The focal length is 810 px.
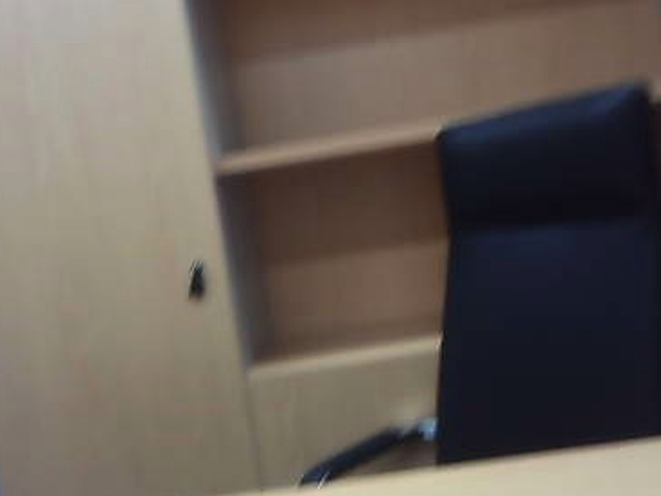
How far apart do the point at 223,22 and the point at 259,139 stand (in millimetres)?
273

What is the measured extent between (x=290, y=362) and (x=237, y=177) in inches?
16.64

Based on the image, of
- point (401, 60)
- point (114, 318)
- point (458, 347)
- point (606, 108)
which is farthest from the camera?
point (401, 60)

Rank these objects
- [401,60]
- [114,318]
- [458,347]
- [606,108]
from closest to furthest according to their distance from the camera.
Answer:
1. [606,108]
2. [458,347]
3. [114,318]
4. [401,60]

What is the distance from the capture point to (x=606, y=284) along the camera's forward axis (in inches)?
48.98

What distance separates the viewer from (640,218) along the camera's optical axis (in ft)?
3.98

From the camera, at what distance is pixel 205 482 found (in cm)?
166.5

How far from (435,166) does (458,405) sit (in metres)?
0.63

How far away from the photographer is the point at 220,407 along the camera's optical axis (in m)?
1.65

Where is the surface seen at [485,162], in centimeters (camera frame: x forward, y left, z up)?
(137.0, -26.2, 14.4)

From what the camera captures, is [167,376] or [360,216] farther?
[360,216]

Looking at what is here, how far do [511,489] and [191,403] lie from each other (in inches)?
36.48

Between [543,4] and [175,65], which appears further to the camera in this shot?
[543,4]

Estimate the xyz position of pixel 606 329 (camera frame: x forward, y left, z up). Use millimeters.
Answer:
(1246, -425, -126)

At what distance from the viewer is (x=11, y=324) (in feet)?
5.46

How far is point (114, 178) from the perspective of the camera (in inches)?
62.97

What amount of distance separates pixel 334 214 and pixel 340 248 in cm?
8.0

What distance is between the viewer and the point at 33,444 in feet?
5.58

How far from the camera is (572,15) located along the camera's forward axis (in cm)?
182.8

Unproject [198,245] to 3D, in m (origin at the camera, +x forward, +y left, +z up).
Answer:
(1.607, 0.258, 0.005)

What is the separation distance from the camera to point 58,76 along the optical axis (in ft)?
5.19

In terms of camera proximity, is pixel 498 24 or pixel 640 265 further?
pixel 498 24

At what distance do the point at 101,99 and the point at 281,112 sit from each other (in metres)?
0.45
